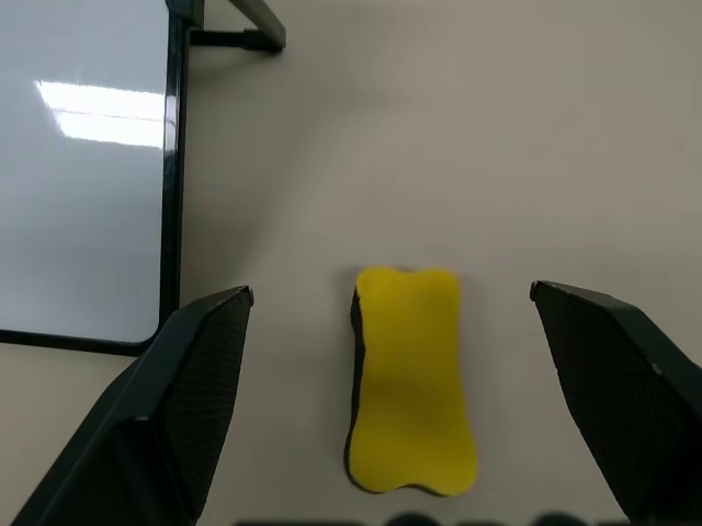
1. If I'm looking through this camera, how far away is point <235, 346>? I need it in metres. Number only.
0.091
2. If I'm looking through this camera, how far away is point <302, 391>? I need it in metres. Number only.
0.151
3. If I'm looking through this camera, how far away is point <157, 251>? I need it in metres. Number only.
0.143
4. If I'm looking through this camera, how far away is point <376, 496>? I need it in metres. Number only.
0.143
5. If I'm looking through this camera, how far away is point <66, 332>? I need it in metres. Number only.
0.149
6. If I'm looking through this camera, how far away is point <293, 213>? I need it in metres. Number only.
0.164
